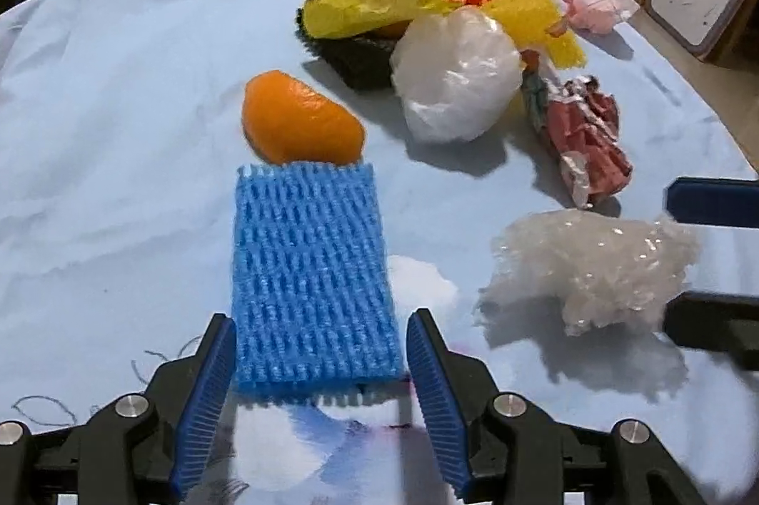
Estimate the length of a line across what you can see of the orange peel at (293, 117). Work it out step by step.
Physical span ≈ 5.3 cm
Endpoints: (241, 117), (358, 118)
Span in the image = √((358 − 241)² + (118 − 117)²) = 117 px
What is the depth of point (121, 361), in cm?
12.9
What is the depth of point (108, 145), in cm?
18.6
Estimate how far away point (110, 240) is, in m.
0.158
